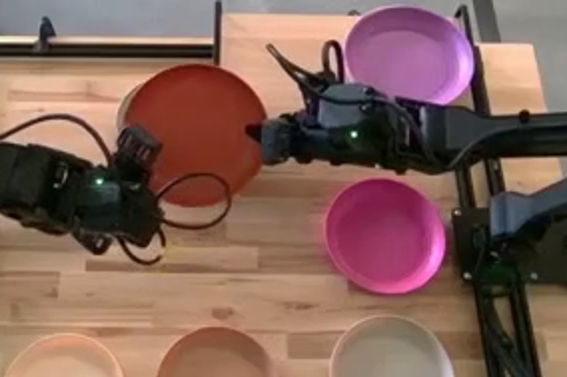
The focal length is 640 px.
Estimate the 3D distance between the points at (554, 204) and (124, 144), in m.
0.564
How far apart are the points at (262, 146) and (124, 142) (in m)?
0.168
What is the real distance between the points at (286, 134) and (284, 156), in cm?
2.7
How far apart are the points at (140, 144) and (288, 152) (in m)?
0.180
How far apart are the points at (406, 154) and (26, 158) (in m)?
0.413
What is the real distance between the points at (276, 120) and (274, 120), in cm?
0.2
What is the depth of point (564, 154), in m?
0.689
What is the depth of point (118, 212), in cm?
66.2
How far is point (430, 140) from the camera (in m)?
0.713
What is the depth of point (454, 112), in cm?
72.1
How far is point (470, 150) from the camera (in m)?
0.698
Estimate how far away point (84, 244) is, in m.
0.834
